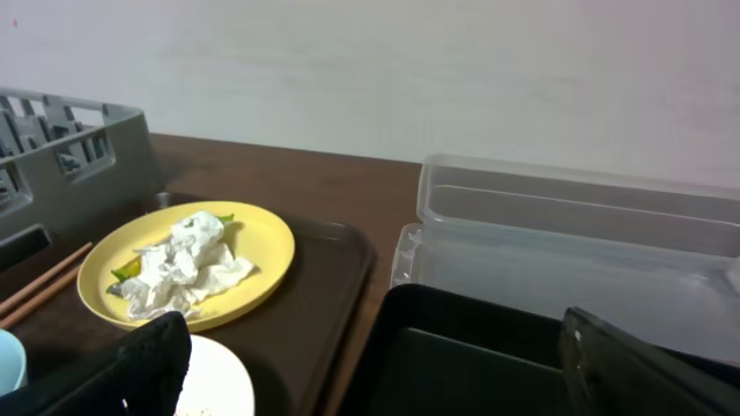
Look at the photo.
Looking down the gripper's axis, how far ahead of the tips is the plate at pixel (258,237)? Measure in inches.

10.7 in.

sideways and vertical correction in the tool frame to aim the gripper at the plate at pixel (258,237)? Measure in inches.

4.6 in left, 4.8 in down.

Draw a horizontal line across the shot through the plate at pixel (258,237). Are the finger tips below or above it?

Below.

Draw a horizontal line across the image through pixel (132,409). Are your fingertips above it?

Yes.

